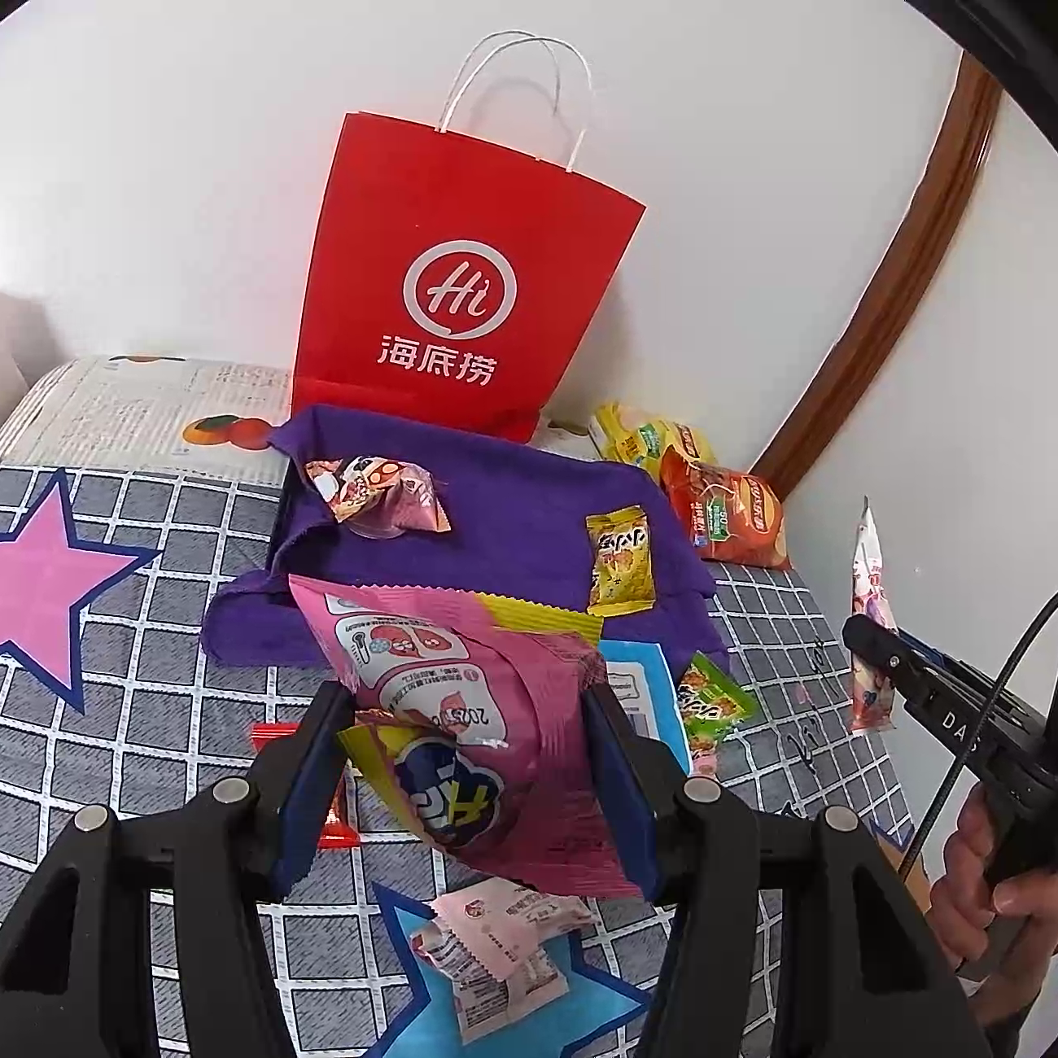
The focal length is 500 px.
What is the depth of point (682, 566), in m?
0.40
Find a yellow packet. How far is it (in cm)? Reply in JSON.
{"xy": [620, 534], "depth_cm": 36.2}
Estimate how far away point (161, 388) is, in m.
0.39
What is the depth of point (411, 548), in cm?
35.2
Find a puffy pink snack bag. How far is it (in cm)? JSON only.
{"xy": [471, 706], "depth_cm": 10.1}
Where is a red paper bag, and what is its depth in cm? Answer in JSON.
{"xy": [462, 259], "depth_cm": 30.8}
